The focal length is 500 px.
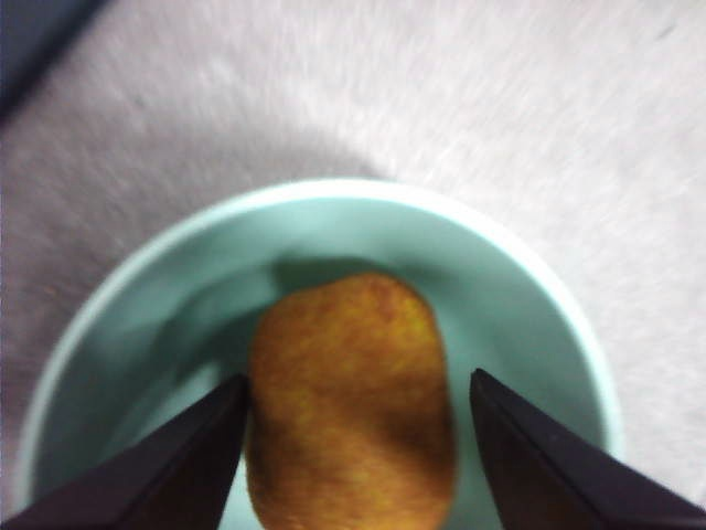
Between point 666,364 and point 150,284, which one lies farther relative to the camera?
point 666,364

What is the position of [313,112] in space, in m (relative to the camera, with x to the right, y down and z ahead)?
(-0.015, -0.049, 0.159)

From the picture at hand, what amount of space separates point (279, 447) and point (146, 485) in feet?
0.120

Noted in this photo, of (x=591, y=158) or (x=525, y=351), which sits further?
(x=591, y=158)

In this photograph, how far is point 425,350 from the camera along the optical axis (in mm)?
115

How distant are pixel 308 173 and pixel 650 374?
5.33 inches

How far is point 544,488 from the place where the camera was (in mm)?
83

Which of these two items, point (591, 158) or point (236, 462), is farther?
point (591, 158)

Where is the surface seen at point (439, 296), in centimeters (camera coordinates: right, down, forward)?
(2.2, 0.8, 13.8)

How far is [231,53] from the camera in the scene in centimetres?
15.6

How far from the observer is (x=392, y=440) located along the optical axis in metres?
0.106

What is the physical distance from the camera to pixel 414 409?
110 mm

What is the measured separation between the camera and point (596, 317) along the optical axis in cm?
17.2

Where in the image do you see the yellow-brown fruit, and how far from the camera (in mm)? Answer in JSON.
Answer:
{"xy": [351, 403], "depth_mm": 107}

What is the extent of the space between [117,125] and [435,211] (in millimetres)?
102

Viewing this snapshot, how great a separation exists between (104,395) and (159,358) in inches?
0.72

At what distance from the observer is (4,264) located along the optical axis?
14.3 cm

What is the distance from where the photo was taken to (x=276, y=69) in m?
0.158
